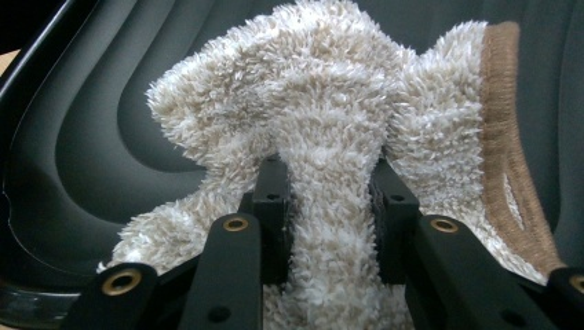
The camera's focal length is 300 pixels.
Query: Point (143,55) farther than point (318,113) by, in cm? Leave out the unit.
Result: 6.2
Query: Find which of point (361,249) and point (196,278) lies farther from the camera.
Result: point (361,249)
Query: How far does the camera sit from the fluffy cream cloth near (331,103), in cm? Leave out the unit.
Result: 10.3
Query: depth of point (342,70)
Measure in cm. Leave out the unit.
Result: 10.4
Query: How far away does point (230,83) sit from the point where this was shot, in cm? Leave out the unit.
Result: 11.8
